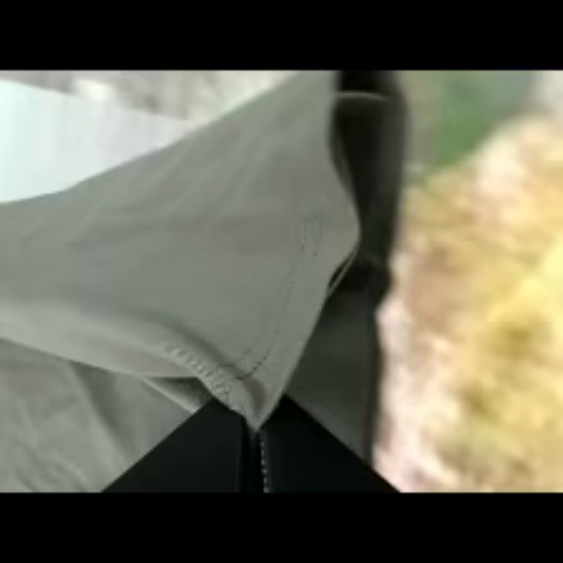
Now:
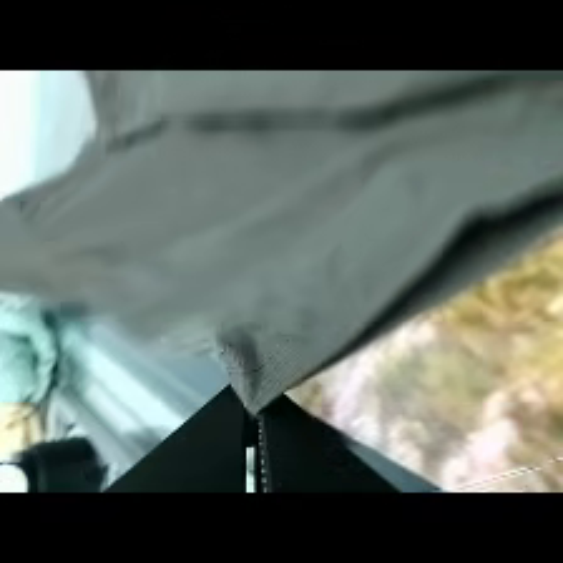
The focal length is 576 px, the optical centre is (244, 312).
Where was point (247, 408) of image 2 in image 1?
on the gripper
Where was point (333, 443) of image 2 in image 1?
on the gripper
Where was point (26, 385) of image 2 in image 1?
out of view
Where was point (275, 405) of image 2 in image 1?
on the gripper
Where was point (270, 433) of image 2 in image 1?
on the gripper
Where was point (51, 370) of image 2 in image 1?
out of view
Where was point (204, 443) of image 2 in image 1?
on the gripper
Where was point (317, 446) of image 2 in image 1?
on the gripper
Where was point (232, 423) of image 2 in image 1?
on the gripper
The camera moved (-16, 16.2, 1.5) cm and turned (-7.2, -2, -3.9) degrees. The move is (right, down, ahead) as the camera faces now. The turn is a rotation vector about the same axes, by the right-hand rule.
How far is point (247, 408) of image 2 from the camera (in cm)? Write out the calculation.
In image 1: it moves with the camera, so can't triangulate
Depth by eye ≈ 16.9 cm
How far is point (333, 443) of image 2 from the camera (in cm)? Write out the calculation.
In image 1: it moves with the camera, so can't triangulate
Depth by eye ≈ 14.2 cm
